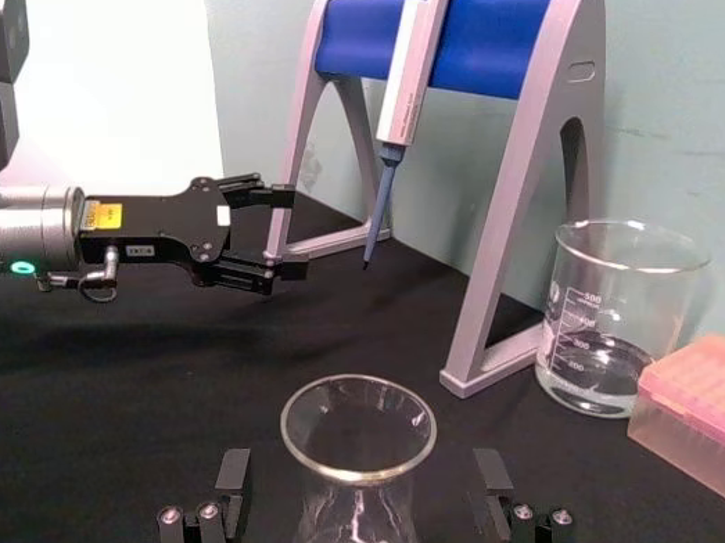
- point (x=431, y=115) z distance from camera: 58.7 cm.
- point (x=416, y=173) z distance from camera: 62.6 cm.
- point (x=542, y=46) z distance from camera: 33.8 cm.
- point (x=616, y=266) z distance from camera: 33.4 cm.
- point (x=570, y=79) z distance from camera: 34.5 cm.
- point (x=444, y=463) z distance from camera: 33.9 cm.
